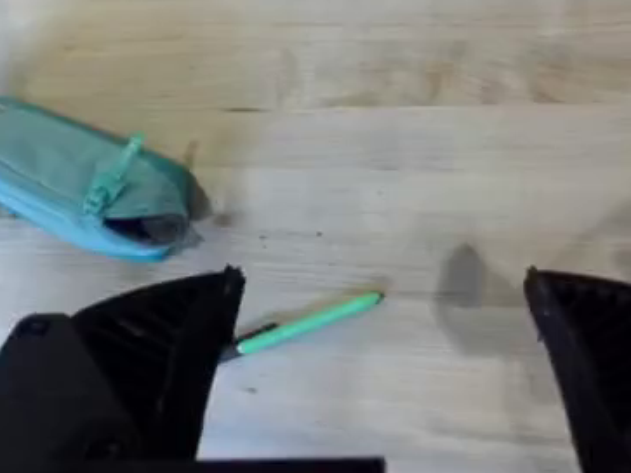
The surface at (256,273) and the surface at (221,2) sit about 21.5 cm from each other.
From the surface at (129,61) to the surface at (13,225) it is 17.6 cm.
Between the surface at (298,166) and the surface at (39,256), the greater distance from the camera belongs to the surface at (39,256).
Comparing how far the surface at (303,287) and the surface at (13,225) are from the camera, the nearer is the surface at (303,287).
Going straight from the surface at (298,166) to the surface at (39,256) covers 24.6 cm.
